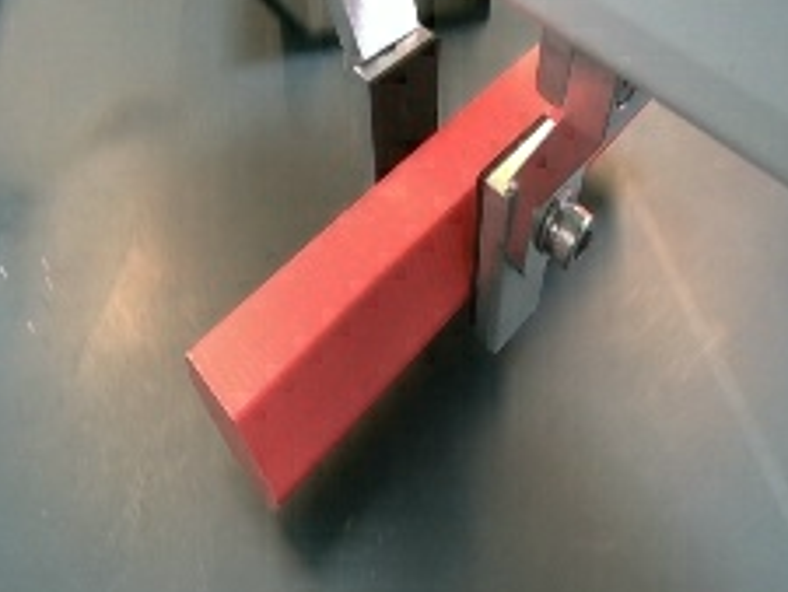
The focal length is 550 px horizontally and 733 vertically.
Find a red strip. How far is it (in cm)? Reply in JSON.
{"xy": [295, 366], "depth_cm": 11.5}
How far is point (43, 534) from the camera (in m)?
0.134
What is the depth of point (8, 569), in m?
0.130
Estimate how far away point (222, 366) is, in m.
0.114
